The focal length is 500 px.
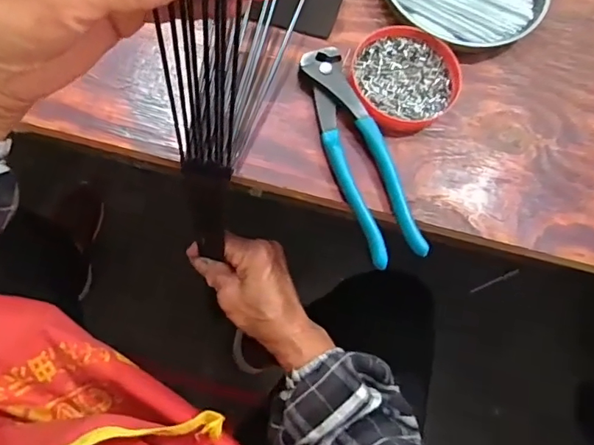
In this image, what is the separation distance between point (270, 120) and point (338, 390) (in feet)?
0.670

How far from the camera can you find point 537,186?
39.0cm

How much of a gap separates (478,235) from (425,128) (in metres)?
0.086

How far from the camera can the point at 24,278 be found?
86.8 cm

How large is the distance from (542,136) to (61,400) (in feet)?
1.577

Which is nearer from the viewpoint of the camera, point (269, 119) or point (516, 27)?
point (269, 119)

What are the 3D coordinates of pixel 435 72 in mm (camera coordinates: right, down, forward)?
(105, -118, 397)

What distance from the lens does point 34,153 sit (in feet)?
3.506

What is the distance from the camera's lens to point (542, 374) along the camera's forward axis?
1.091 meters

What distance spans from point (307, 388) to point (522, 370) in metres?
0.908

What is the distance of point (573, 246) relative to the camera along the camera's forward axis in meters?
0.381

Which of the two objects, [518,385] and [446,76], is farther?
[518,385]

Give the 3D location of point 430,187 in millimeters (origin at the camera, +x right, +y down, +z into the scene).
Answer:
(94, -27, 377)

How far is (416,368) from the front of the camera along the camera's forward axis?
2.074 feet

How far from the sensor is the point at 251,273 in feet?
1.378

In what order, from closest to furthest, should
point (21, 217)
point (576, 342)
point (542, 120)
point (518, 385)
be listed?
1. point (542, 120)
2. point (21, 217)
3. point (576, 342)
4. point (518, 385)

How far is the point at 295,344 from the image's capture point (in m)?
0.410

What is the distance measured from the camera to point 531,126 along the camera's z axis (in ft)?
1.336

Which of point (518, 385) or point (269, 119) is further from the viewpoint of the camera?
point (518, 385)

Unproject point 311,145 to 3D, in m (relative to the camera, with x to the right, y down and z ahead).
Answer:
(0.009, -0.058, 0.372)

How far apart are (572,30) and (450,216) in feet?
0.690

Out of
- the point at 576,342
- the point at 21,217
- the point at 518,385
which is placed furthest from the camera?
the point at 518,385

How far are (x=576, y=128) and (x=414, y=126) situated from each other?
131mm
